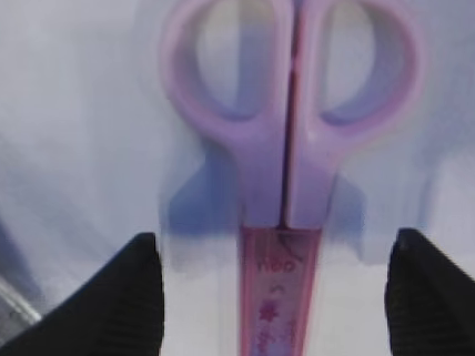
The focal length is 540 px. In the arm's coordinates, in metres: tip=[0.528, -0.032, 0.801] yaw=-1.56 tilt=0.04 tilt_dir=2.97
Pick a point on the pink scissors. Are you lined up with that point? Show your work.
Pink scissors: at (287, 164)
Going straight down, the gripper lands at: (273, 245)
Error right in the image ≈ 0.003 m
Error up in the image ≈ 0.018 m
Image right, in the arm's axes = (cos(yaw), sin(yaw)) = (cos(-1.56), sin(-1.56)) = (0.011, -1.000)
Image up, in the arm's axes = (-sin(yaw), cos(yaw)) = (1.000, 0.011)
Move = error right × image right + error up × image up = 0.003 × (0.011, -1.000) + 0.018 × (1.000, 0.011) = (0.018, -0.003) m
New position = tip + move = (0.528, -0.032) + (0.018, -0.003) = (0.546, -0.035) m
Length of the move = √(0.018² + (-0.003)²) = 0.018 m
Lined up (within 0.02 m)? 0.018 < 0.02, so yes
